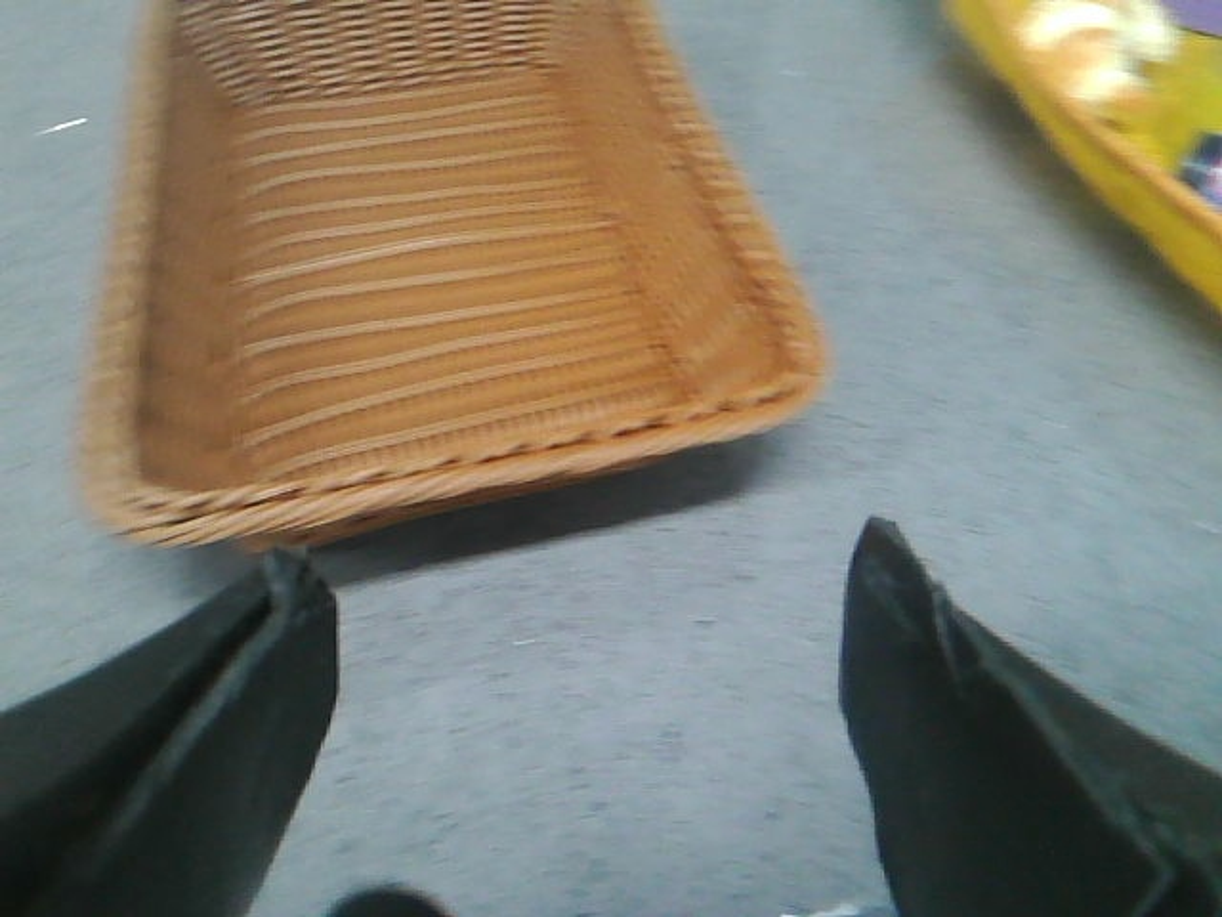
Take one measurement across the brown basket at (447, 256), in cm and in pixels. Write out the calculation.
True size: about 24.6 cm
Edges: (109, 272), (789, 272)
Apparent size = 789 - 109 = 680 px
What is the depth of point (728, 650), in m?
0.323
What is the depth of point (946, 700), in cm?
9.0
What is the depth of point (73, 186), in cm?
47.3
